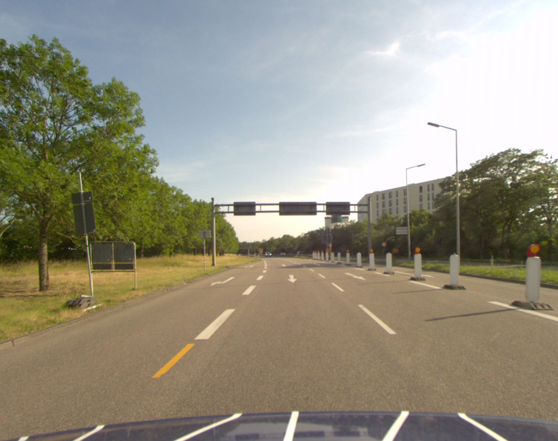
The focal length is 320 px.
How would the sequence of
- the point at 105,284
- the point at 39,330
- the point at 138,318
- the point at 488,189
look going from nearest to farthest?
the point at 39,330
the point at 138,318
the point at 105,284
the point at 488,189

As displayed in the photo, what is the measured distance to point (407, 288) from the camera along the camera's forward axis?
12.2 metres

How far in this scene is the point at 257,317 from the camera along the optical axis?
8137 mm

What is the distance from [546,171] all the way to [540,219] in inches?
260

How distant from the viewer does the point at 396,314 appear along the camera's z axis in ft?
25.2

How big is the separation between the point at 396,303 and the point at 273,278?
429 inches

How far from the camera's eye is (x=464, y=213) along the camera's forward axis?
116ft

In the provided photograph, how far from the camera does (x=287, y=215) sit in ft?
117

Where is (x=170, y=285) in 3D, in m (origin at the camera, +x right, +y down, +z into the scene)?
(-5.13, 3.15, 15.51)

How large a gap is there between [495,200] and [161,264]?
38.3 meters

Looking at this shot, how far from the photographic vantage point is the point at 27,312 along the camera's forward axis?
9786 millimetres

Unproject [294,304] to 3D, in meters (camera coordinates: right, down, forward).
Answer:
(0.51, 2.60, 9.78)

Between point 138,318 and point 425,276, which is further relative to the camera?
point 425,276

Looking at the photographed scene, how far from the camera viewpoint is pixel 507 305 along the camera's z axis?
323 inches

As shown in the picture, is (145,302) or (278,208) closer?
(145,302)

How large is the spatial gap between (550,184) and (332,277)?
29.3 meters

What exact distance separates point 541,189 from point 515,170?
216 inches

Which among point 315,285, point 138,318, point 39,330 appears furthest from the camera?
point 315,285

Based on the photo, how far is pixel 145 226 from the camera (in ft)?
90.0

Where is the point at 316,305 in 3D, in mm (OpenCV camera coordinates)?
(1160, 2567, 9546)

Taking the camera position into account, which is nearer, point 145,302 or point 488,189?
point 145,302

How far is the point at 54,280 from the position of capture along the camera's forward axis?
17558 millimetres

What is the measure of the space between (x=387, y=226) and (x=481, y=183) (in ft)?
98.2
